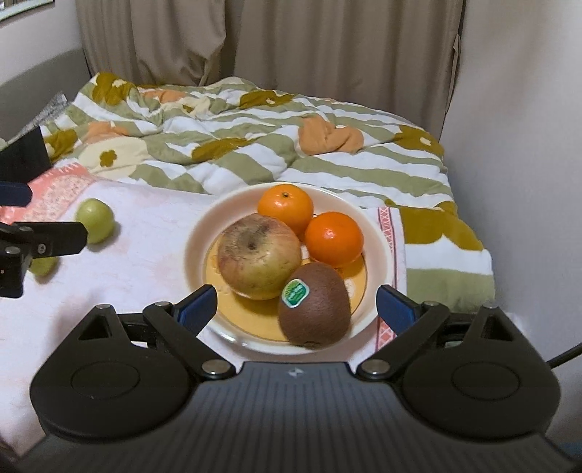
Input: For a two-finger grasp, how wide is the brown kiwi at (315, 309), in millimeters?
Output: 50
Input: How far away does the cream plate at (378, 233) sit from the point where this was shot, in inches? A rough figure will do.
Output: 11
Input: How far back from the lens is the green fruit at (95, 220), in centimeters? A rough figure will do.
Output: 25
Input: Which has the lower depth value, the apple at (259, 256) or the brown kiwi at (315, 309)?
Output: brown kiwi
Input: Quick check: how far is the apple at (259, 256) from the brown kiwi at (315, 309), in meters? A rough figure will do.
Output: 0.06
